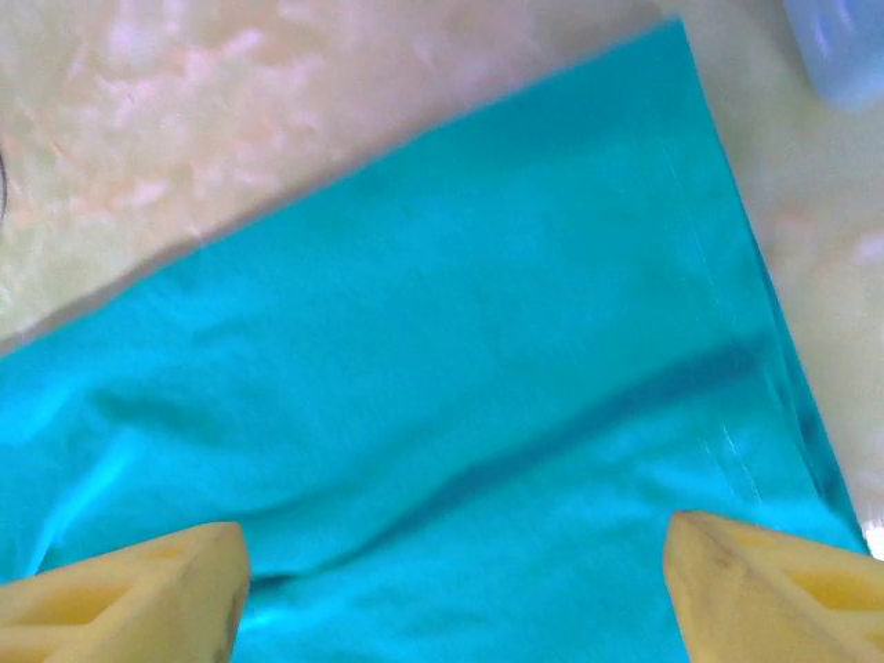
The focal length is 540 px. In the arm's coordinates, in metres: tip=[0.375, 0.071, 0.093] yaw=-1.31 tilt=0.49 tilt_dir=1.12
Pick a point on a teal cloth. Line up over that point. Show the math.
Teal cloth: at (456, 379)
Spot straight below the gripper: (549, 421)
Gap right in the image ≈ -0.030 m
Gap up in the image ≈ 0.012 m
Image right, in the arm's axes = (cos(yaw), sin(yaw)) = (cos(-1.31), sin(-1.31)) = (0.258, -0.966)
Image up, in the arm's axes = (-sin(yaw), cos(yaw)) = (0.966, 0.258)
Move = gap right × image right + gap up × image up = -0.030 × (0.258, -0.966) + 0.012 × (0.966, 0.258) = (0.004, 0.032) m
Goal = tip + move = (0.375, 0.071) + (0.004, 0.032) = (0.379, 0.103) m
Distance to move = √(0.004² + 0.032²) = 0.032 m
Lined up to begin with (within 0.02 m)? 0.032 ≥ 0.02, so no
